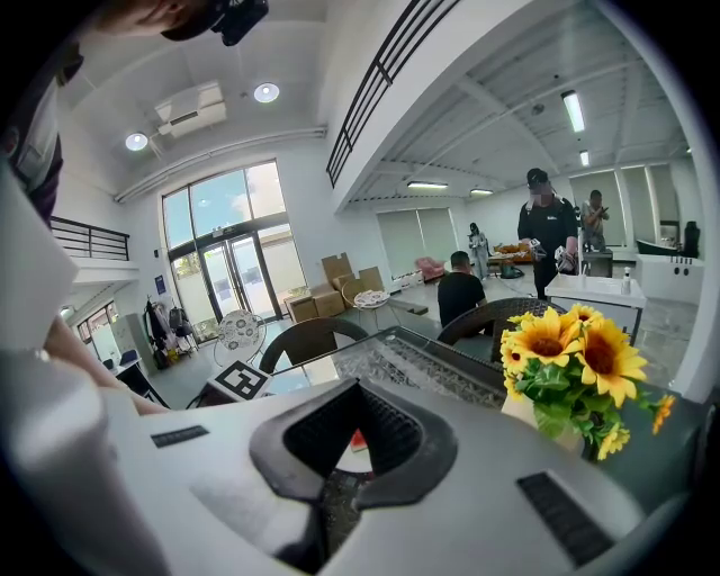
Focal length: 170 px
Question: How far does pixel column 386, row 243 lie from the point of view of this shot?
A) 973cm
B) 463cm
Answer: B)

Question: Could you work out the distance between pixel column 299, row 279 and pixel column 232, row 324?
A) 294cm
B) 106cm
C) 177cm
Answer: A)

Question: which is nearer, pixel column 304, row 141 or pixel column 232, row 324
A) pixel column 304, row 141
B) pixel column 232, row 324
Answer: B)

